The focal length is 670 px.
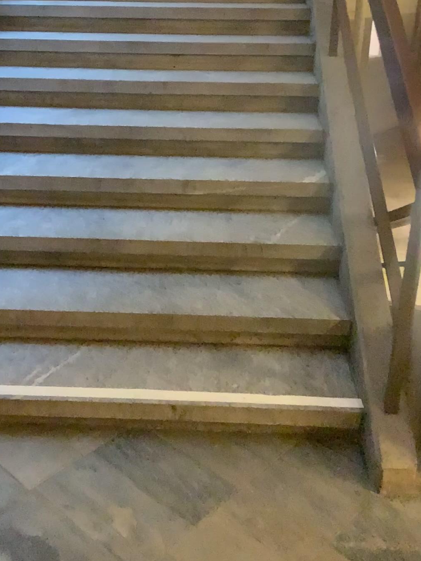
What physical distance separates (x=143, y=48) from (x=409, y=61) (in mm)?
2006

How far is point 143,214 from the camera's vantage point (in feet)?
9.21

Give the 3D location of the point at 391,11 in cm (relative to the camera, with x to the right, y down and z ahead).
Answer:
(60, -89, 215)

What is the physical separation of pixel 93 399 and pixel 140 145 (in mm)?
1375

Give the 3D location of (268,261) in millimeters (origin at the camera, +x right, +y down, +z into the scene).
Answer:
(232, -75, 2666)

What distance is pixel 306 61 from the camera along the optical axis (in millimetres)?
3541

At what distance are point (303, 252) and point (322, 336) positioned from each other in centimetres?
37

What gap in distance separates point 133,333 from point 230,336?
0.36 metres

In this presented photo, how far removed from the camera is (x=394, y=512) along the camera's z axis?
199 centimetres

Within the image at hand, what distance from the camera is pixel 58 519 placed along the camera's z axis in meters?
1.92

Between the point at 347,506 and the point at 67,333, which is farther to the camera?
the point at 67,333

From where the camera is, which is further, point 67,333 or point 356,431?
point 67,333

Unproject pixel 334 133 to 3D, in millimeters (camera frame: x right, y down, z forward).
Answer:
(538, -637, 2859)

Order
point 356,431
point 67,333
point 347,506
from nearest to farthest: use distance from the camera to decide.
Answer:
point 347,506 → point 356,431 → point 67,333

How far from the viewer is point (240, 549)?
185 cm

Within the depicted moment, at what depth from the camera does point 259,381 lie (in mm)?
2311

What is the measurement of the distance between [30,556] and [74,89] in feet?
7.55

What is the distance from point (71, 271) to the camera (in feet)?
8.73

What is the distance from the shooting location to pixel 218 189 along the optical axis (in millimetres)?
2904

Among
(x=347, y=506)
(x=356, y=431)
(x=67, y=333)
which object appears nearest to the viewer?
(x=347, y=506)

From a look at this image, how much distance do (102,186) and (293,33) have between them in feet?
5.30

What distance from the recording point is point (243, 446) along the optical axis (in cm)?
222
